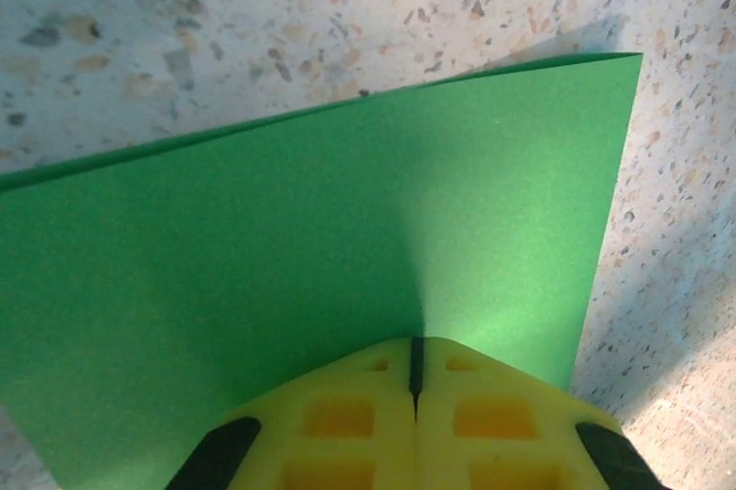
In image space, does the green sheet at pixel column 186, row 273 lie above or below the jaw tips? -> Above.
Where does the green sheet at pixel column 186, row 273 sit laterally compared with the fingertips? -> 3 cm left.
